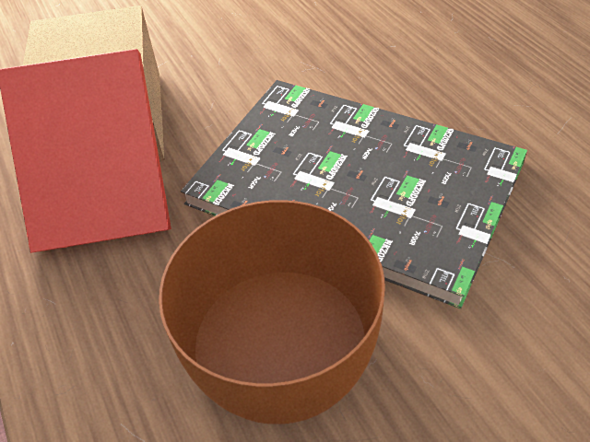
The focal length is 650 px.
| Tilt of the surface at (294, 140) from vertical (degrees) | 90 |
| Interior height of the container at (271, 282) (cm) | 5.7 |
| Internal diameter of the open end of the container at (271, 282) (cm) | 11.1 |
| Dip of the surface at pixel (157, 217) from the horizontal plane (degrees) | 43 |
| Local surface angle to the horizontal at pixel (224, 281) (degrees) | 74 |
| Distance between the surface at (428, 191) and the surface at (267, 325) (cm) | 14.0 |
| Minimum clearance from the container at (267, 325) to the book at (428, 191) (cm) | 1.4 |
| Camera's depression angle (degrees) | 49 |
